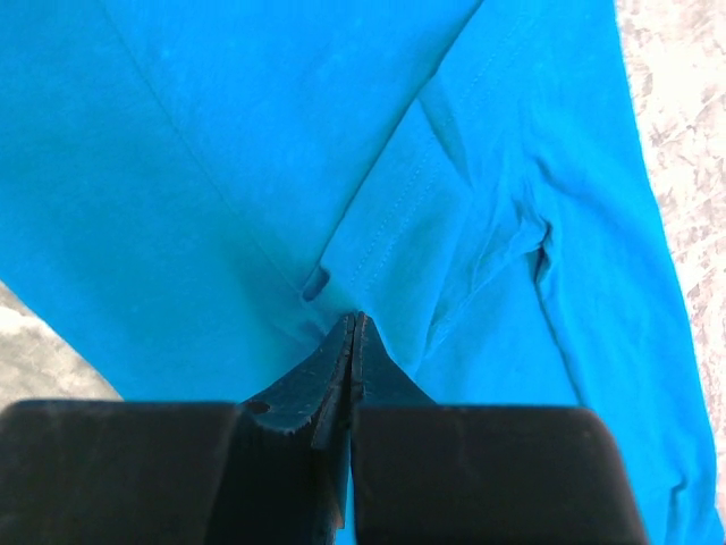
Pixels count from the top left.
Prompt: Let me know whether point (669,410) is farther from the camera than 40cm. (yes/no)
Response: no

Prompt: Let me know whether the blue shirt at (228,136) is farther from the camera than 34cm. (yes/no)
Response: no

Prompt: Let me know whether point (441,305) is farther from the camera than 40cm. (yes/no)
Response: no

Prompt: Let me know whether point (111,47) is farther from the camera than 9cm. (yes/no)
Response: yes

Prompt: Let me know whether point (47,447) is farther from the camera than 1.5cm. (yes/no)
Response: yes

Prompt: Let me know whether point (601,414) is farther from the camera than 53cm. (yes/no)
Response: no

